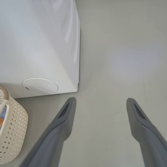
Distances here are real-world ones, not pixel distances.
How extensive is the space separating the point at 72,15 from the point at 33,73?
0.278 m

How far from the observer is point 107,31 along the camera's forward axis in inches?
24.19

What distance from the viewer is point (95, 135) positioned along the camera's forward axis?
38.0 cm

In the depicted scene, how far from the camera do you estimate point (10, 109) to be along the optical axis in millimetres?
358

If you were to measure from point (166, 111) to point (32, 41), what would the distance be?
1.327ft

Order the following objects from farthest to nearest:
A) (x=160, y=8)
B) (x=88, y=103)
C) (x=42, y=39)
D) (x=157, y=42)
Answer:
(x=160, y=8) > (x=157, y=42) > (x=88, y=103) > (x=42, y=39)

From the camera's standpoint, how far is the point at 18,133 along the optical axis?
0.388 meters

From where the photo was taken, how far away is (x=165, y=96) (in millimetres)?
387

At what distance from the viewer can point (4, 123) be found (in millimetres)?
333

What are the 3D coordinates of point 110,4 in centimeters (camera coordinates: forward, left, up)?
(72.9, -16.1, 46.7)

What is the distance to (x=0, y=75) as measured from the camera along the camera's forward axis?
36.1 centimetres

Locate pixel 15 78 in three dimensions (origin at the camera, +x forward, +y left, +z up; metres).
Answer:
(0.375, 0.188, 0.014)

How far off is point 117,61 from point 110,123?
25.0 centimetres

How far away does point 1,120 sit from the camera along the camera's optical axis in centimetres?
41.3

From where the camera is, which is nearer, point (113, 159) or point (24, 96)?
point (113, 159)

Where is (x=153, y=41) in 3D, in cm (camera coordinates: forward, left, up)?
(52.0, -30.6, 18.3)

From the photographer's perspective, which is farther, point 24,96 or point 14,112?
point 24,96

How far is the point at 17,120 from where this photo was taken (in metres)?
0.387

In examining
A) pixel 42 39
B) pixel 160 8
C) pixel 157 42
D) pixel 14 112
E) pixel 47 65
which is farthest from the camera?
pixel 160 8

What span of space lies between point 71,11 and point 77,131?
0.420m

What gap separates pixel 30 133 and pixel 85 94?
219 mm

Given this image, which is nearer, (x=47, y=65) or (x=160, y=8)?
(x=47, y=65)

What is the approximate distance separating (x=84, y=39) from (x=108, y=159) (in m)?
0.507
